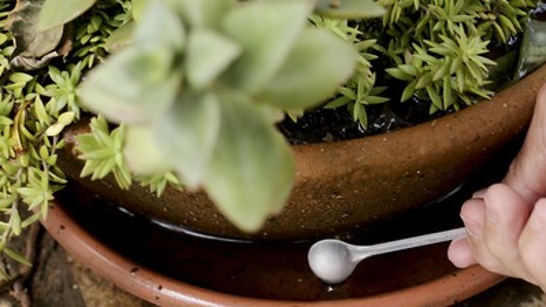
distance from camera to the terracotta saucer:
880 mm
